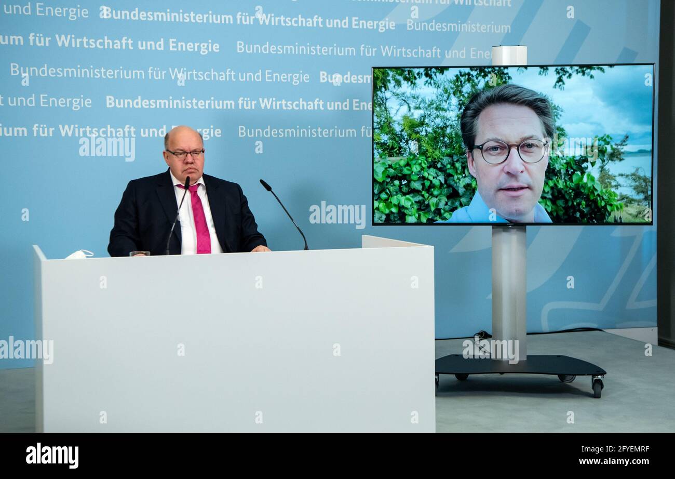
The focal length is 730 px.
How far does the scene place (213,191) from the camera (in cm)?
363

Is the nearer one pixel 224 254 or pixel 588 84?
pixel 224 254

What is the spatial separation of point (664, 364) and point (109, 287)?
3663 mm

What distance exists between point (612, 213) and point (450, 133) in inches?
39.0

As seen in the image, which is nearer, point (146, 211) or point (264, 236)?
point (146, 211)

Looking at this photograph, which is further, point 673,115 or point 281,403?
point 673,115

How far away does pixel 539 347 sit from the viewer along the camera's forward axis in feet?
16.7

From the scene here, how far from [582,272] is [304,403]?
3.54 m

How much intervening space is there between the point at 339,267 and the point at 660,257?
3656 millimetres

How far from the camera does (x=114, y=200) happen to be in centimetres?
468

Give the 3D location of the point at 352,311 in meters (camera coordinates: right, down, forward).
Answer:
(0.06, 0.26, 2.67)

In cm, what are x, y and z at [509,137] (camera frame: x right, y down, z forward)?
(92, -54, 389)

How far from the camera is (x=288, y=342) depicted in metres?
2.60

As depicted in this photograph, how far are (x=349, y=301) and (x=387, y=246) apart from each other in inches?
25.8

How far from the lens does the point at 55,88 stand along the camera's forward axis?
452 cm

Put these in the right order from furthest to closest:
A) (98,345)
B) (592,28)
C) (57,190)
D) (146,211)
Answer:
1. (592,28)
2. (57,190)
3. (146,211)
4. (98,345)

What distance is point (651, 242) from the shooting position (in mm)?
5574

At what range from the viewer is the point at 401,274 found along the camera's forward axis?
2.72 meters

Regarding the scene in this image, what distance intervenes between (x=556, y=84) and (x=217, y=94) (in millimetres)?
2176

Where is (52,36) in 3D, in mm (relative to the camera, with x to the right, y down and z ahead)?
(-1767, -1259, 4492)

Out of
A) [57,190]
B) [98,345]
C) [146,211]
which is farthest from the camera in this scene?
[57,190]

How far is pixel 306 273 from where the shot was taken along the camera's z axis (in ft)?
8.59

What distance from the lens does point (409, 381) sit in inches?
107
